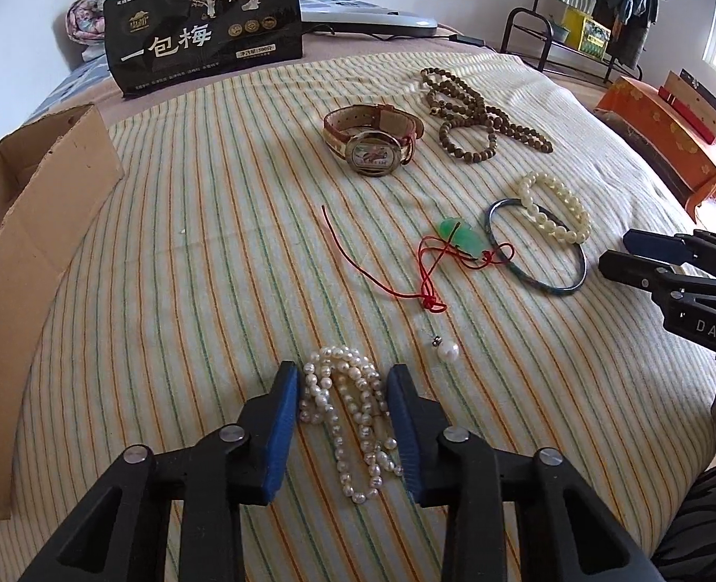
### Find the depth of the spot at (299, 150). [cm] Answer in JSON.
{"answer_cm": 19.1}

### Can you estimate how far the spot at (270, 111) is from the spot at (119, 263) (cm)? Answer in JSON.
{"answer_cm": 16.3}

### Can you tell how much farther the camera is from the spot at (270, 111) than from the spot at (119, 263) (cm)? Answer in JSON.
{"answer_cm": 8.3}

### From the camera's point of view, which is nearer: the spot at (270, 348) or the spot at (511, 294)? Answer in JSON.
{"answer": "spot at (270, 348)"}

### Tell me whether the spot at (381, 57) is closer to the camera than the spot at (282, 329). Answer in JSON.
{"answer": false}

